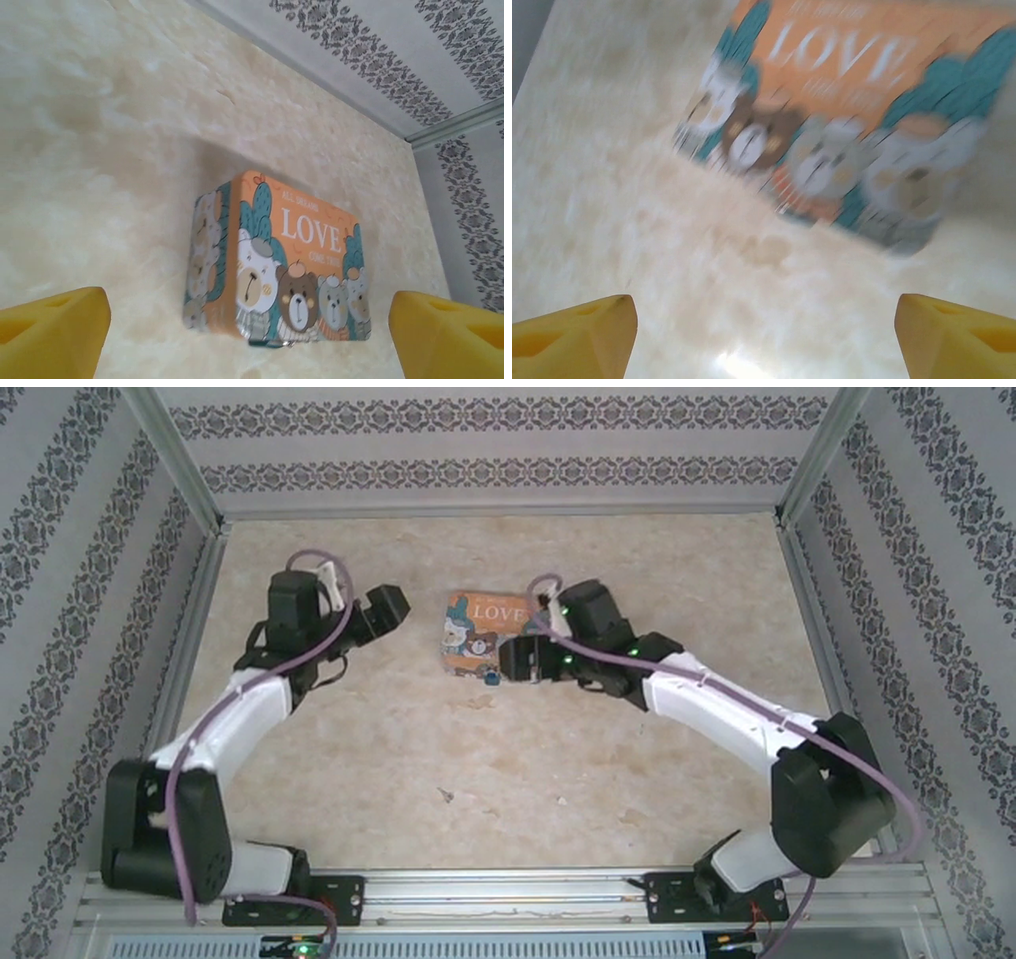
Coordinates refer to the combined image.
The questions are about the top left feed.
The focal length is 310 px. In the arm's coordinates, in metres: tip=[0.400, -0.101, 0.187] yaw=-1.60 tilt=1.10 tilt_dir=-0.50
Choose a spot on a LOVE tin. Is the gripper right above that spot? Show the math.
LOVE tin: pixel (275, 272)
Where the gripper would land: (81, 325)
Error right in the picture: about 0.112 m
Error up in the picture: about 0.041 m
Picture right, in the arm's axes = (cos(yaw), sin(yaw)) = (cos(-1.60), sin(-1.60)) = (-0.029, -1.000)
Picture up, in the arm's axes = (-sin(yaw), cos(yaw)) = (1.000, -0.029)
Move = error right * picture right + error up * picture up = 0.112 * (-0.029, -1.000) + 0.041 * (1.000, -0.029) = (0.038, -0.113) m
Goal = tip + move = (0.400, -0.101) + (0.038, -0.113) = (0.438, -0.214) m
Distance to move = sqrt(0.038^2 + (-0.113)^2) = 0.119 m
Lined up (within 0.02 m)? 0.119 >= 0.02, so no
